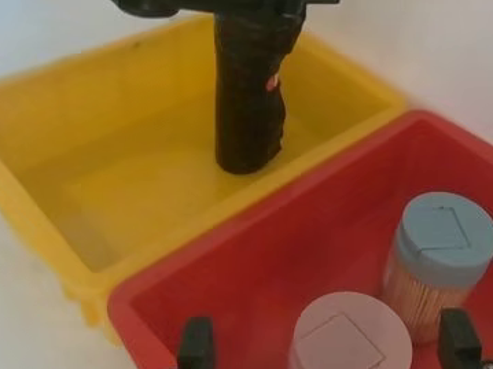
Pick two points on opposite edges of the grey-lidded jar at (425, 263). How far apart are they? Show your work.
True size ≈ 4.8 cm
Edge pixels: (393, 247), (473, 287)
Size in the image = √((473 - 393)² + (287 - 247)²) = 89 px
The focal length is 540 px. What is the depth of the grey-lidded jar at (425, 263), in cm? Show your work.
Depth = focal length · true size / size in the image = 540 · 4.8 / 89 = 29.1 cm
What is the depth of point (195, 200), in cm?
39.8
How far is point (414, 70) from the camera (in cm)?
39.9
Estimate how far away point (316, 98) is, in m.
0.450
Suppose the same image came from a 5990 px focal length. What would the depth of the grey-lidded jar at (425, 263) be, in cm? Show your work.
Depth = focal length · true size / size in the image = 5990 · 4.8 / 89 = 323.1 cm
